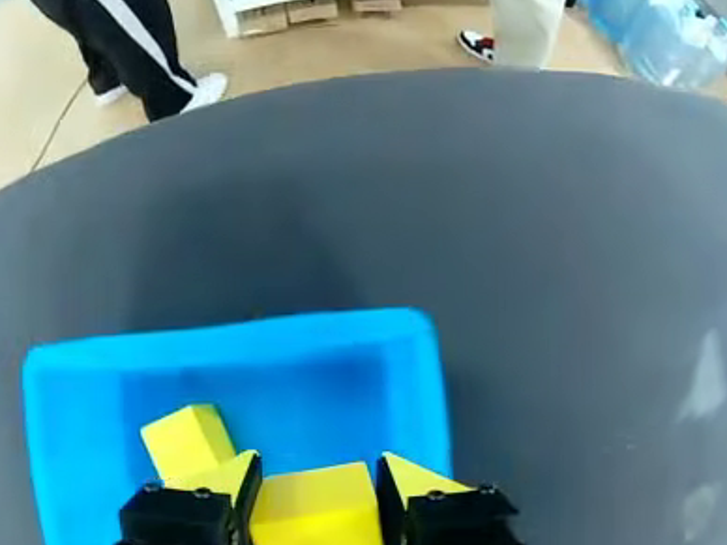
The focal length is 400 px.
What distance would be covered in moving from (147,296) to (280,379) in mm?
91

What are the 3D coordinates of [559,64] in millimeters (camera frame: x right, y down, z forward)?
(721, -757, 1157)

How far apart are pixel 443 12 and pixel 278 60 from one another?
25.51 inches

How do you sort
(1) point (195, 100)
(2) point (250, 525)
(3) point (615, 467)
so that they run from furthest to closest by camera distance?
(1) point (195, 100) → (3) point (615, 467) → (2) point (250, 525)

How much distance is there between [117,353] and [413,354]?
0.11 m

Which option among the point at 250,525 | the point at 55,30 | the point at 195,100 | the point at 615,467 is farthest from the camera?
the point at 55,30

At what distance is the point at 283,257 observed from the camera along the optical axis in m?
0.21

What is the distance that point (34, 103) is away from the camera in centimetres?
108.2

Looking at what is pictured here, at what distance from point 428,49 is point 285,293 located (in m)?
1.24

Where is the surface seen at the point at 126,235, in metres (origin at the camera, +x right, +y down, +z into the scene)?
(-0.144, -0.026, 0.210)

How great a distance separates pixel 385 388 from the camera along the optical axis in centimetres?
19.1

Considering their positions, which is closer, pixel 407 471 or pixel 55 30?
pixel 407 471

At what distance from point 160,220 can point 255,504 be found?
180 mm

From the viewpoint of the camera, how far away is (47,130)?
3.439 feet

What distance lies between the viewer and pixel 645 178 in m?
0.24

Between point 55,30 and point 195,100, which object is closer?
point 195,100

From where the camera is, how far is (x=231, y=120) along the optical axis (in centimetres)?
23.4

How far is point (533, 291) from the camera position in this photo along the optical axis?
0.692 feet

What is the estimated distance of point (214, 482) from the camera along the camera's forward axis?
8.9cm

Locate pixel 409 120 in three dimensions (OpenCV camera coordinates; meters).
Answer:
(0.031, -0.097, 0.238)

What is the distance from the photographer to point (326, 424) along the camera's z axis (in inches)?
7.32

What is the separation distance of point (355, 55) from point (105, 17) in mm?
754

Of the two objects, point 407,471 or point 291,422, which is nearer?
point 407,471
